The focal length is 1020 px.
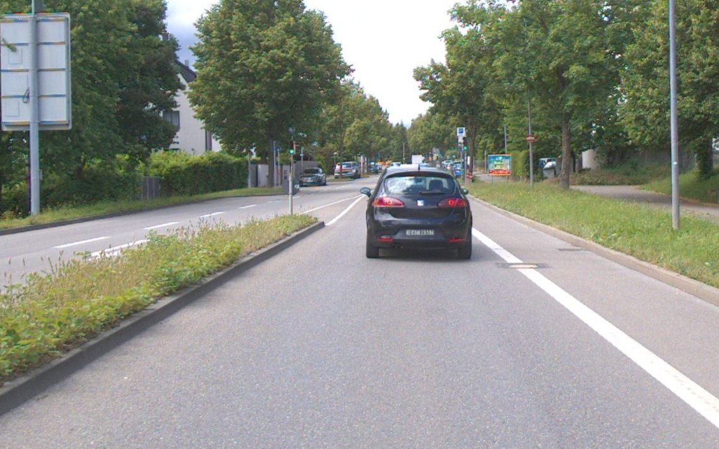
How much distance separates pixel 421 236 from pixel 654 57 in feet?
85.3

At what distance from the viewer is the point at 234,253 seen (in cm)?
1352

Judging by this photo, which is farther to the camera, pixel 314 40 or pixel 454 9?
pixel 314 40

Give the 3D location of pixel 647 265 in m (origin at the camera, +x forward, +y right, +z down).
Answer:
(14.41, 4.13, 0.56)

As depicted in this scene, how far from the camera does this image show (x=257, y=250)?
16.4 metres

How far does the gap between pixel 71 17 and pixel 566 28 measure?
19.2 meters

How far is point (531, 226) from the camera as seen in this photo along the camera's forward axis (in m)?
25.2

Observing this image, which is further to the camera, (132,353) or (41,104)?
(41,104)

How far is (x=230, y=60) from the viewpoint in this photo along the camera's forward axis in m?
57.8

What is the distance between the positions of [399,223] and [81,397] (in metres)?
9.01

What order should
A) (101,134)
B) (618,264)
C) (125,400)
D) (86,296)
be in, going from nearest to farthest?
(125,400) → (86,296) → (618,264) → (101,134)

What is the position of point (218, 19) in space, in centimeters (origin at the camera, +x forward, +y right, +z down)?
(5791, -802, -1111)

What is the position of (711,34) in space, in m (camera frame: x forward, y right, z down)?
(36.01, 12.75, -6.55)

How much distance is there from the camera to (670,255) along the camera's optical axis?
1462 cm

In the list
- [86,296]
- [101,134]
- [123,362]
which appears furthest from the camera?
[101,134]

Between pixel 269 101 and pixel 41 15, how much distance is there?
25090 mm

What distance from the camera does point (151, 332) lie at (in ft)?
30.9

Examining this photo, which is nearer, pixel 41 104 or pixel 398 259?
pixel 398 259

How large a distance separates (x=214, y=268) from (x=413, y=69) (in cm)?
6333

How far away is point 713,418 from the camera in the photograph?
624 cm

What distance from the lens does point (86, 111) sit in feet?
119

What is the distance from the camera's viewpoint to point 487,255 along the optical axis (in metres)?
17.4

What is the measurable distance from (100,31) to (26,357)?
3367cm
